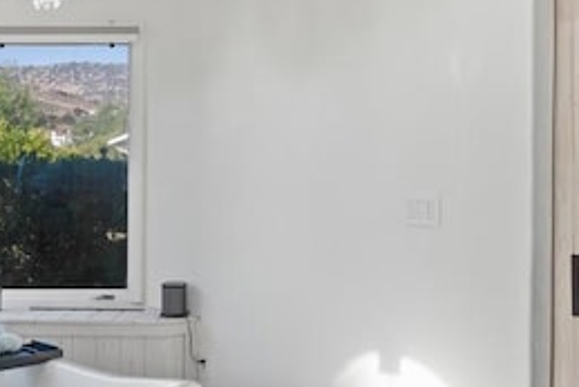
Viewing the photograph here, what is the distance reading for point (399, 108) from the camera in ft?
10.9

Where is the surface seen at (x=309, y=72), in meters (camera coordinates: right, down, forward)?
(0.09, -0.56, 3.70)

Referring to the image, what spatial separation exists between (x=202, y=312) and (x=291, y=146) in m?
1.11

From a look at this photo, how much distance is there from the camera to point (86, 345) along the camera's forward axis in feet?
13.7

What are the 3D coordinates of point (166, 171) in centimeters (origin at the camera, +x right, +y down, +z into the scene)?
(-70, -13, 451)

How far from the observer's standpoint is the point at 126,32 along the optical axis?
4574 millimetres

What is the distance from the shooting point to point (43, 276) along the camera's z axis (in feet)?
15.4

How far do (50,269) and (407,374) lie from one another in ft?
7.81

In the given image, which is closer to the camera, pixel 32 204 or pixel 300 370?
pixel 300 370

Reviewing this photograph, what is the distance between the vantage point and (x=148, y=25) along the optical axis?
4.60 meters

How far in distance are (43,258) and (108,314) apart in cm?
65

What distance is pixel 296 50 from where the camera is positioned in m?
3.77

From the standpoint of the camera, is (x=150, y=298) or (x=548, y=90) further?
(x=150, y=298)

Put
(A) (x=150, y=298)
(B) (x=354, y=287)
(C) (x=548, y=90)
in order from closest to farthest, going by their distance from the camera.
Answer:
(C) (x=548, y=90) < (B) (x=354, y=287) < (A) (x=150, y=298)

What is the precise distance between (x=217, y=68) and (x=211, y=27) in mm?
228

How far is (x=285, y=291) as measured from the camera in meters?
3.84

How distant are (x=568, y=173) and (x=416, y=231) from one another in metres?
0.63

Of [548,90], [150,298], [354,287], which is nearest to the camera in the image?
[548,90]

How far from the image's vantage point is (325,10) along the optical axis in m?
3.63

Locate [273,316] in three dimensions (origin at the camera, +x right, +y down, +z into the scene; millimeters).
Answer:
(-79, 604, 3900)

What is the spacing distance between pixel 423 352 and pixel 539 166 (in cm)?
88

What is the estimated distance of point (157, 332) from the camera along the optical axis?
4.21m
